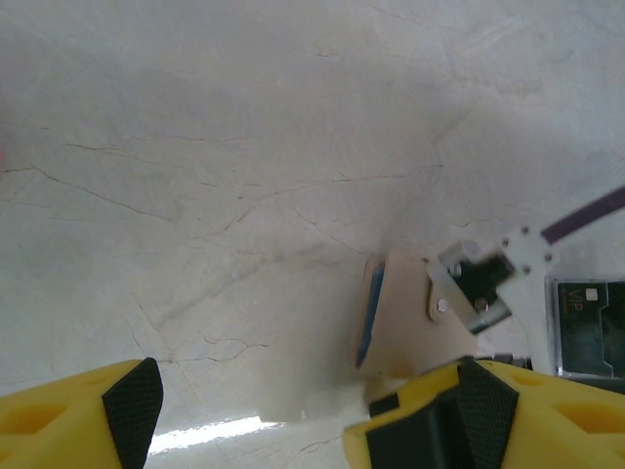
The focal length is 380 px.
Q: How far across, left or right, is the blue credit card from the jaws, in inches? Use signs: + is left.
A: -1.6
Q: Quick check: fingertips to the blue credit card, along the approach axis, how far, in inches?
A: 5.4
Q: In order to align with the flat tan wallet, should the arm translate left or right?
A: right
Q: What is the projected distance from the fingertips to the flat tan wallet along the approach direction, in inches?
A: 5.6
